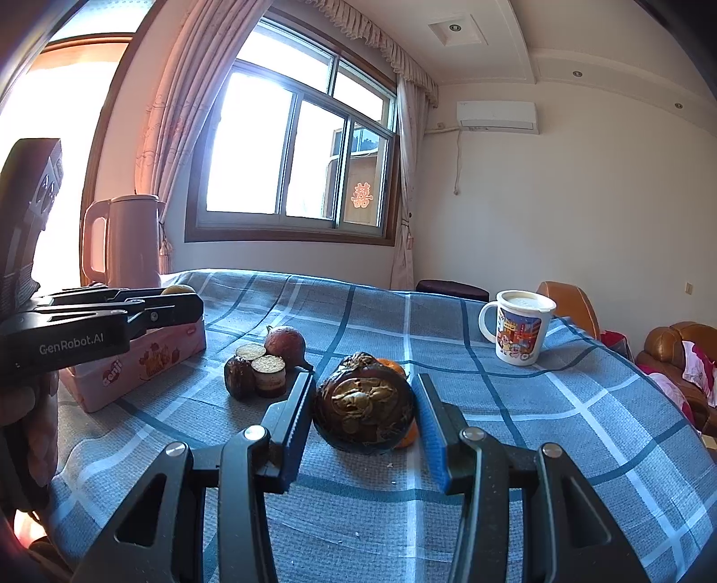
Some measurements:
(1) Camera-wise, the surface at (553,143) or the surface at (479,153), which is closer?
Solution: the surface at (553,143)
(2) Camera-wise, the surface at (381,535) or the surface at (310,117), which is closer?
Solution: the surface at (381,535)
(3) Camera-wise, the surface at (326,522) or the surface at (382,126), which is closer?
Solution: the surface at (326,522)
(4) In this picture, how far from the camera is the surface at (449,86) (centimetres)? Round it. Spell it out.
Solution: two hundred nine centimetres
